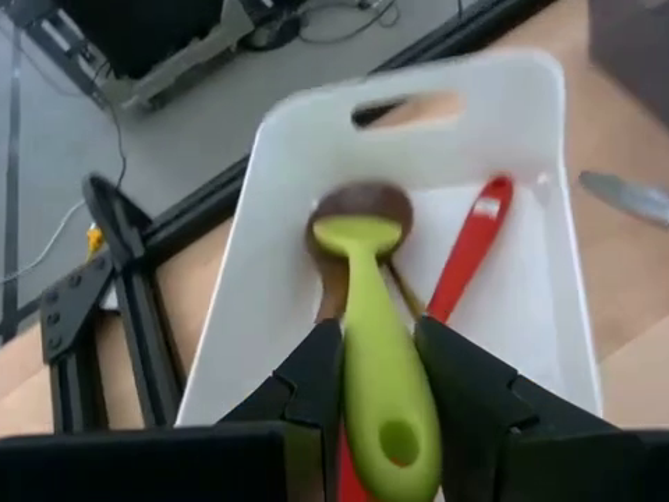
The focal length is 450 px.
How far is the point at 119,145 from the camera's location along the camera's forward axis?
2.048 metres

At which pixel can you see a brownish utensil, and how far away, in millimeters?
(361, 207), 226 millimeters

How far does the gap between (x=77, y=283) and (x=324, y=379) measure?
281 millimetres

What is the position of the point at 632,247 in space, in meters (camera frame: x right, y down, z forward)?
(0.140, -0.002, 0.210)

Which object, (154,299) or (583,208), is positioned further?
(154,299)

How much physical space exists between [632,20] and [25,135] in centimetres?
291.3

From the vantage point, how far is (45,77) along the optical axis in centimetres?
276.4

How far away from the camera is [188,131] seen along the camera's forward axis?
189.7 cm

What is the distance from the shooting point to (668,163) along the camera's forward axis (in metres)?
0.225

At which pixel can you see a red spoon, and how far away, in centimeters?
(470, 250), 21.7 centimeters

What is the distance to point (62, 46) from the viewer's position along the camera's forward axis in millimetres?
2186

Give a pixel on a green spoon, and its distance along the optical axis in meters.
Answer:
[378,347], 0.093 meters

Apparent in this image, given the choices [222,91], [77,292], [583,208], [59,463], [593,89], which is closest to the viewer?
[59,463]

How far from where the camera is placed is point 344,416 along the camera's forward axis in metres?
0.081

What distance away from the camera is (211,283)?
0.952 feet

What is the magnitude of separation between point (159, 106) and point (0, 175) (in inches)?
38.43

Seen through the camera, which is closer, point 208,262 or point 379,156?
point 379,156

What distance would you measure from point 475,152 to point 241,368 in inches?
6.03

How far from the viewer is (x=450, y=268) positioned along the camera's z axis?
8.47 inches

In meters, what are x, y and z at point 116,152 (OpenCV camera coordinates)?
(-0.974, -0.439, 2.017)
